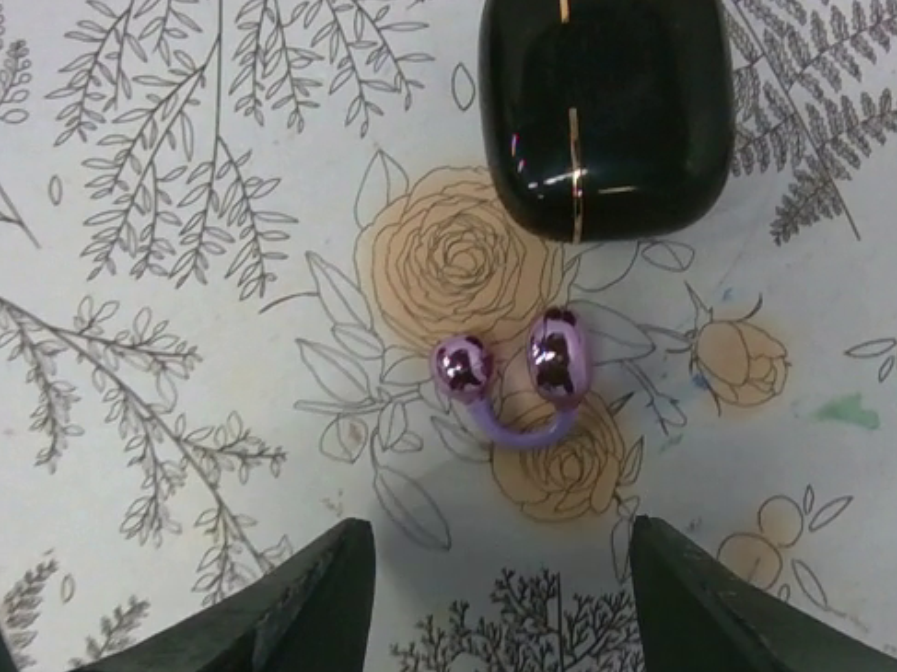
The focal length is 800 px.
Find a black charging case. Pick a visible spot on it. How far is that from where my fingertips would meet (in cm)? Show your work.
Where the fingertips would meet: at (500, 538), depth ≈ 14.9 cm
Black charging case: at (606, 111), depth ≈ 13.4 cm
Ahead = object depth - fingertip depth = 13.4 - 14.9 = -1.5 cm
Right of the fingertips ≈ 1.8 cm
Down from the fingertips ≈ -7.4 cm
Distance = √(ahead² + right² + down²) = √((-1.5)² + 1.8² + (-7.4)²) = 7.8 cm
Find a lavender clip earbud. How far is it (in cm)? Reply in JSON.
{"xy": [559, 359], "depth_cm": 14.9}
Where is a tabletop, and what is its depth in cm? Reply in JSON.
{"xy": [87, 266], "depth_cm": 15.9}
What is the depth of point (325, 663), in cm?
11.2
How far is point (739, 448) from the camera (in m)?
0.155
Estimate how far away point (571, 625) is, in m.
0.155
